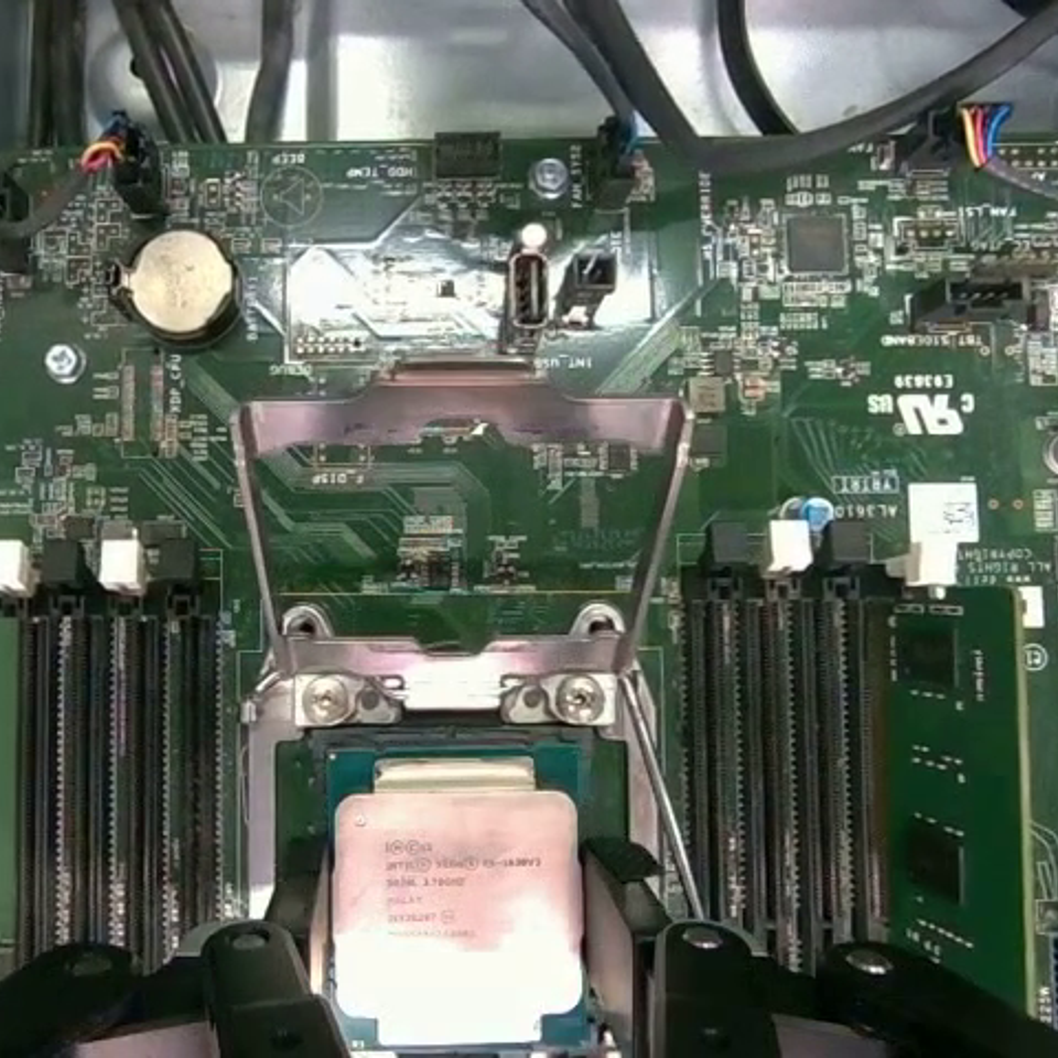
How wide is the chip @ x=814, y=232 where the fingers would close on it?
1.2 cm or so.
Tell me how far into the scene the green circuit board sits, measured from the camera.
Roughly 16.9 cm.
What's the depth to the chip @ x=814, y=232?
About 16.9 cm from the camera.
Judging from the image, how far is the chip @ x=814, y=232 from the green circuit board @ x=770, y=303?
1.7 cm
